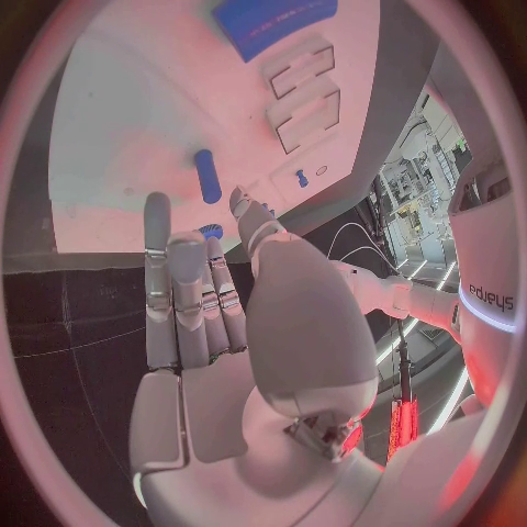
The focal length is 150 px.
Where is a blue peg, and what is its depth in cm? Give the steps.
Position in the image: (206, 177)
Edges: (200, 149), (214, 203)
Size in the image = √((214 − 200)² + (203 − 149)²) = 56 px
Physical size ≈ 4.5 cm
Depth = focal length × physical size ÷ size in the image = 150 × 4.5 ÷ 56 = 12.1 cm
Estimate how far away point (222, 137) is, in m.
0.120
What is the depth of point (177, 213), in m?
0.187
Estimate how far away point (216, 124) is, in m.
0.106
